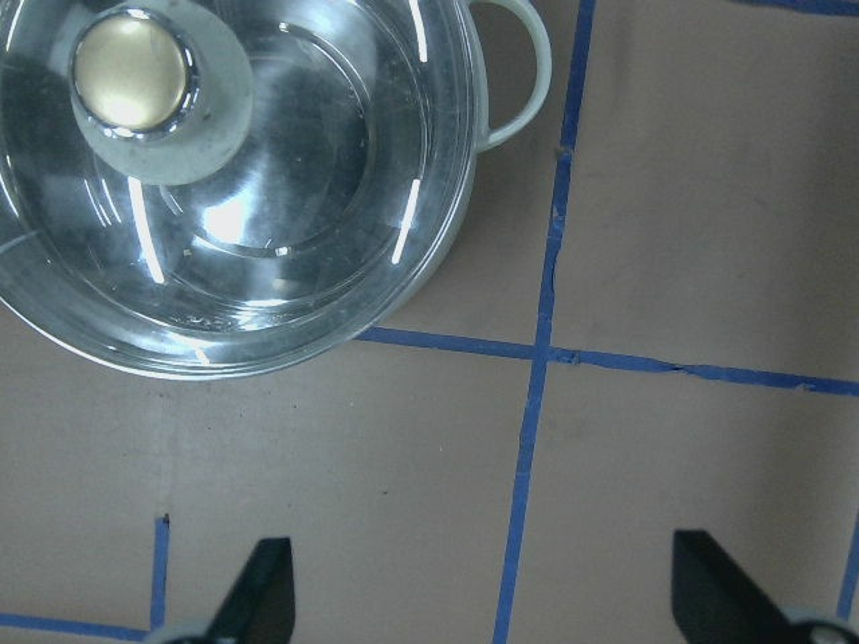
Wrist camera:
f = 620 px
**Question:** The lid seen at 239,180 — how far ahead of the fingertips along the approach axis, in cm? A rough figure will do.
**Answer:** 22 cm.

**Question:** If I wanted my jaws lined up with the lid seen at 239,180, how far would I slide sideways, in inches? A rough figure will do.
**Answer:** Estimate: 5 in left.

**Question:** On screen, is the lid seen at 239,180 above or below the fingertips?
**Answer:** The lid seen at 239,180 appears above the fingertips in the photo.

